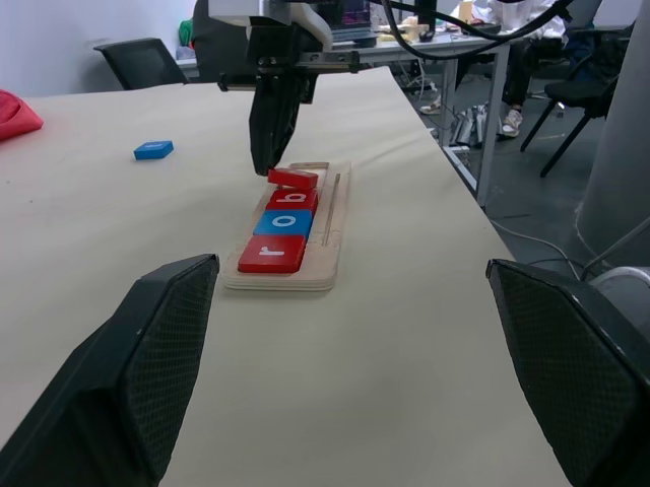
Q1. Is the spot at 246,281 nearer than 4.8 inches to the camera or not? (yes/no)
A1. no

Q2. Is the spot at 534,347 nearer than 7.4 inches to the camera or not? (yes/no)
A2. yes

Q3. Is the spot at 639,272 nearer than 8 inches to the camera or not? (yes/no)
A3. no

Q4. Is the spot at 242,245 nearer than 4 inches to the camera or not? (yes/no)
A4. no

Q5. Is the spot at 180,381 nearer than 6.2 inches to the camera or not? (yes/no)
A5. yes

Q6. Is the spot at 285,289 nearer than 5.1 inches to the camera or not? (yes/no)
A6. no

